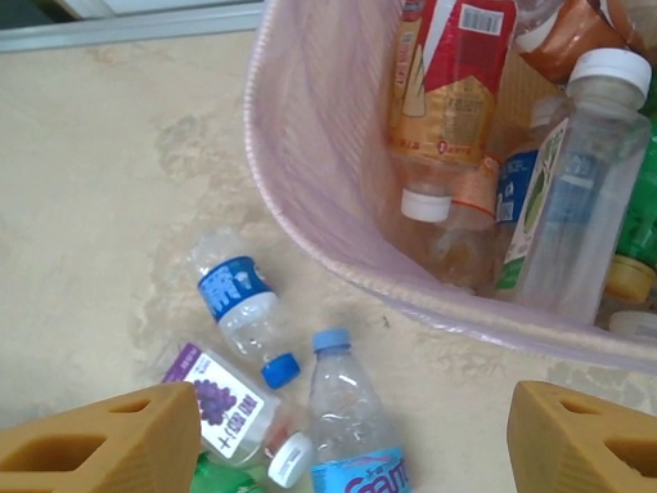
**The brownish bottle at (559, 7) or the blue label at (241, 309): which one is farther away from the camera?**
the blue label

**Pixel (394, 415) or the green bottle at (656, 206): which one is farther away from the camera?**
pixel (394, 415)

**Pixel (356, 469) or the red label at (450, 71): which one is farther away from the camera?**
pixel (356, 469)

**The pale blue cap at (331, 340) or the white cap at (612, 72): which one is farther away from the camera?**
the pale blue cap

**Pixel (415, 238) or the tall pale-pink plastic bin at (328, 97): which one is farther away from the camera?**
pixel (415, 238)

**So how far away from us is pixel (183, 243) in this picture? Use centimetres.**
53.9 cm

